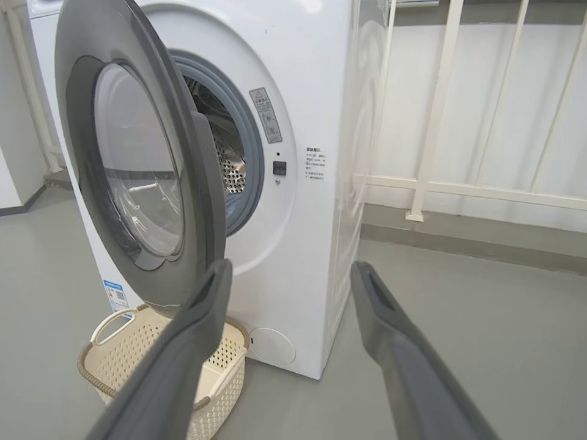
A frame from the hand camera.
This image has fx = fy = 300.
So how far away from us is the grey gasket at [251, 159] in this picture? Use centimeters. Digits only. 46.4
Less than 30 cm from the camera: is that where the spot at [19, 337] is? Nope.
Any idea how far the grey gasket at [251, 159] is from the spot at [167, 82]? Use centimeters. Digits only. 20.4
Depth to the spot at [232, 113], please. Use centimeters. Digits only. 44.6
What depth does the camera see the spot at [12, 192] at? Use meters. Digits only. 1.307
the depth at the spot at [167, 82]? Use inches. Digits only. 10.6
